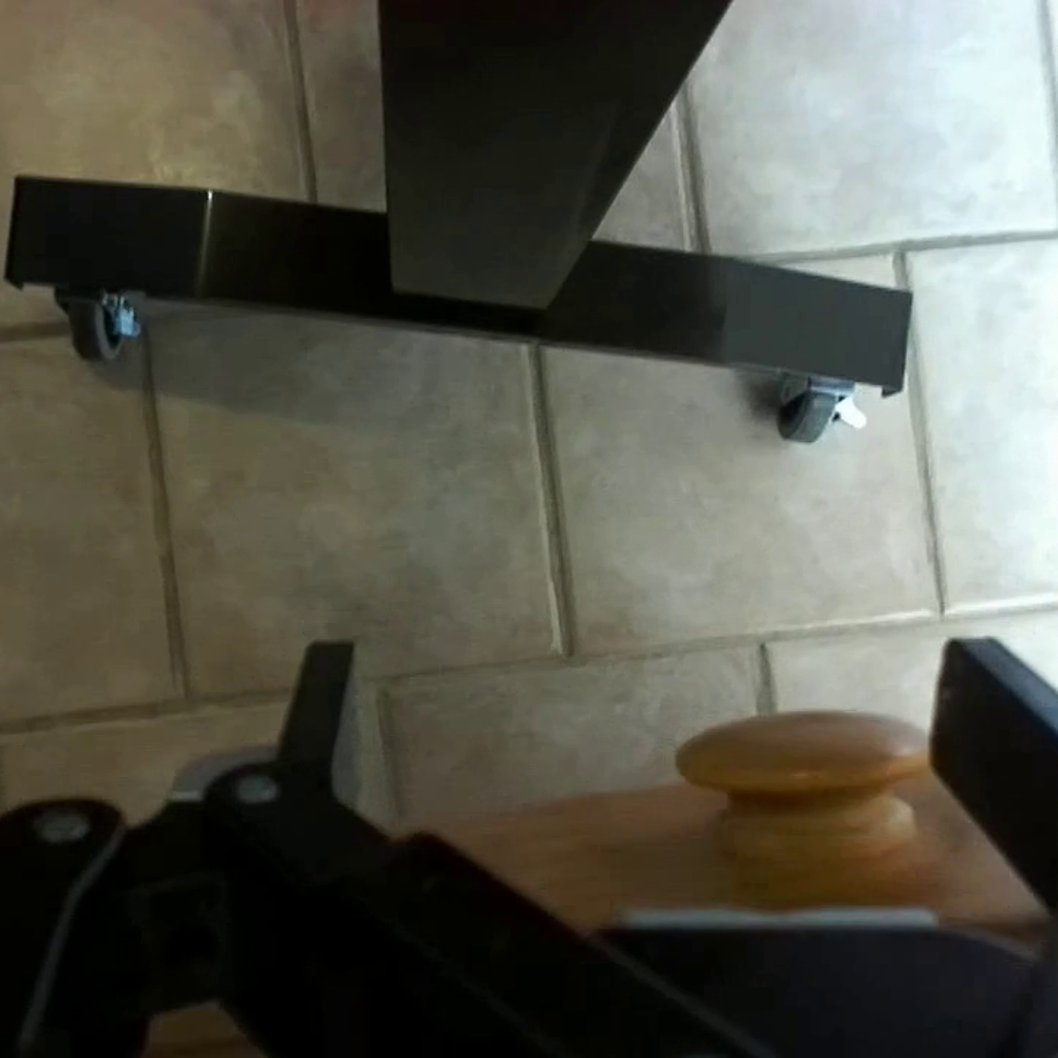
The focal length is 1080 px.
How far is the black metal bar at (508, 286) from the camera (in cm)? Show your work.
Real size ≈ 61.8 cm
Opposite edges: (11, 225), (907, 336)
Apparent size = √((907 − 11)² + (336 − 225)²) = 903 px
Depth = focal length × real size ÷ apparent size = 1080 × 61.8 ÷ 903 = 73.9 cm
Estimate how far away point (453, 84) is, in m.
0.362
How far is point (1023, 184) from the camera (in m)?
0.862
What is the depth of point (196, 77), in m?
0.882
